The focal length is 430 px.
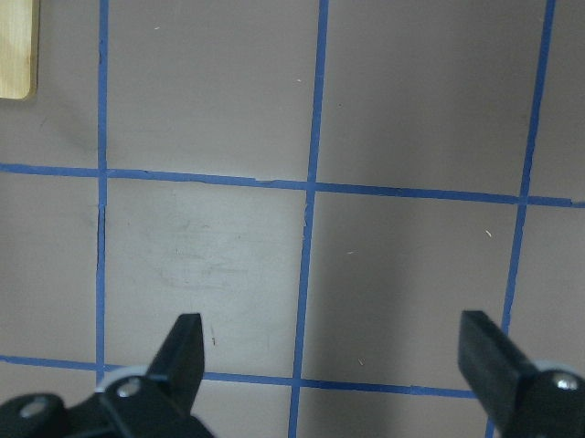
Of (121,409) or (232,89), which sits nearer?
(121,409)

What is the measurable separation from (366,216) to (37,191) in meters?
0.38

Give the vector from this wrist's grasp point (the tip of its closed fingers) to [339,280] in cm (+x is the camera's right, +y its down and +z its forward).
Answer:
(3.4, 3.5, 33.7)

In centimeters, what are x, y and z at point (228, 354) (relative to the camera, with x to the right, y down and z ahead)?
(-8.6, 16.4, 51.1)

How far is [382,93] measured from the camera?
46.9 cm

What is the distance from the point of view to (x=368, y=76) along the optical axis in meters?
0.47

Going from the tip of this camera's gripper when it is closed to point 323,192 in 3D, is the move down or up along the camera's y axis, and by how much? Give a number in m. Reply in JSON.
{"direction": "up", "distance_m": 0.067}

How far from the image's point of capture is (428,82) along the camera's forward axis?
1.529 ft

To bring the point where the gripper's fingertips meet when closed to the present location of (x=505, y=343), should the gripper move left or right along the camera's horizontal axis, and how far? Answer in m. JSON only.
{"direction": "right", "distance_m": 0.045}

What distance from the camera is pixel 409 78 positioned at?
466 mm

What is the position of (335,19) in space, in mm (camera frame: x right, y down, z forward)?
(39, -214, 460)

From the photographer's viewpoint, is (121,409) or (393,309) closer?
(121,409)

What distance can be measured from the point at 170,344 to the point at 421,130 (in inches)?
16.23

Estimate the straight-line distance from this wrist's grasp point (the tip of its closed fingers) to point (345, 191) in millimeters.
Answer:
333

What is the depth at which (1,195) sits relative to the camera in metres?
0.49

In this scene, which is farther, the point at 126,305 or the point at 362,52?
the point at 126,305

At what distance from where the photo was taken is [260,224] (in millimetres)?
490

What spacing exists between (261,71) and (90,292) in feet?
1.07

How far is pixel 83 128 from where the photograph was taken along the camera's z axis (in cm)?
48.1

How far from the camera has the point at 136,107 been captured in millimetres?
477

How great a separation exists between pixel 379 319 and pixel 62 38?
47.7 cm

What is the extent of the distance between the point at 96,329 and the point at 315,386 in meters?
0.27

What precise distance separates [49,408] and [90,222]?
1.460 feet

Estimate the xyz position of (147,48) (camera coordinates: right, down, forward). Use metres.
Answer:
(-0.167, -0.185, 0.468)

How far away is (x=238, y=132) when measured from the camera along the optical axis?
0.48 m
